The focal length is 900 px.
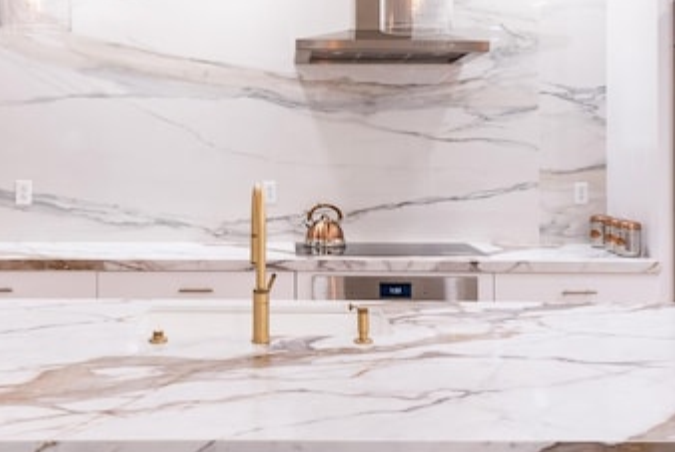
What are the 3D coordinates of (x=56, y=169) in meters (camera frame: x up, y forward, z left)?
(0.27, 4.25, 1.34)

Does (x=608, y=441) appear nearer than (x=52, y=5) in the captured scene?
Yes

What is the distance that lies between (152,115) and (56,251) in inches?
31.1

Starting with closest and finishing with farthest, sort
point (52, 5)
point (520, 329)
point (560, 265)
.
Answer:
point (52, 5) → point (520, 329) → point (560, 265)

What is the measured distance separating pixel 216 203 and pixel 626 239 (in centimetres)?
186

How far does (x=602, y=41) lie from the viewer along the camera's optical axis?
4.27 m

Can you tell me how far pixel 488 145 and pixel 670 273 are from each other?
105 centimetres

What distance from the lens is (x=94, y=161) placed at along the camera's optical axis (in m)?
4.26

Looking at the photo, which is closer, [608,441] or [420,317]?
[608,441]

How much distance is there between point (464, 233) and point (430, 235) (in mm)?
164

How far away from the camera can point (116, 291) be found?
3.68m

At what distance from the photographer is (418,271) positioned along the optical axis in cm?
367

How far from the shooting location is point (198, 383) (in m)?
1.65

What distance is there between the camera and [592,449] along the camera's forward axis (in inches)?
53.2

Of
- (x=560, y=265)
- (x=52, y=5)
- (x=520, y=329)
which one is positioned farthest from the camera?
(x=560, y=265)

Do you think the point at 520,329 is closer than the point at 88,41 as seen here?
Yes

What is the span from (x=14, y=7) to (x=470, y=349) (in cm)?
118

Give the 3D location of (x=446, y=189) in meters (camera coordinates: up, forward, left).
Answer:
(0.18, 4.33, -0.52)

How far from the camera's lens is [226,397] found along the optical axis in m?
1.56

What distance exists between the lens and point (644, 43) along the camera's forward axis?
3.77 m

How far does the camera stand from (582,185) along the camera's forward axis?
4334mm

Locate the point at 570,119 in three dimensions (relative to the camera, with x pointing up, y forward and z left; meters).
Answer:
(0.51, 4.31, -1.11)

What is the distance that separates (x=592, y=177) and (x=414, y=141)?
2.84 ft
